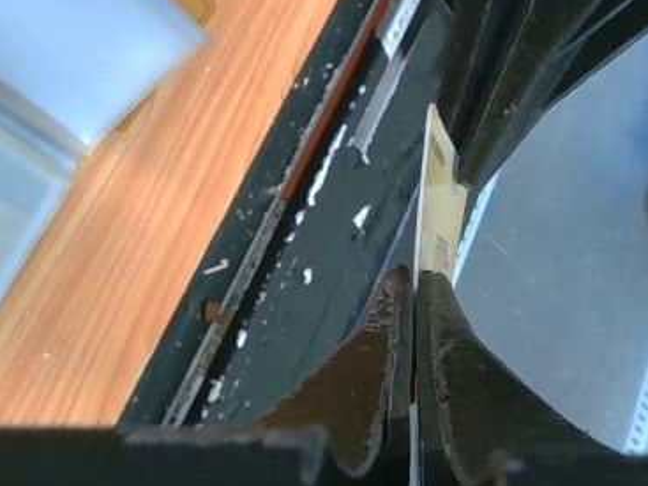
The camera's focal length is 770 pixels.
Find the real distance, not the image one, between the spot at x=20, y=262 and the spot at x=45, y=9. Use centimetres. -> The distance is about 7.7 centimetres.
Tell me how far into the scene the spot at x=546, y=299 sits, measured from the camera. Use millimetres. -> Looks like 525 millimetres.
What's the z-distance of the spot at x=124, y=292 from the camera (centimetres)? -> 29.2 centimetres, roughly.
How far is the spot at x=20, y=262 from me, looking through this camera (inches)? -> Depth: 9.8 inches.
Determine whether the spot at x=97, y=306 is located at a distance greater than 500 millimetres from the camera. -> No
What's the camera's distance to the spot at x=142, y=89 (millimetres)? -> It's about 255 millimetres away.
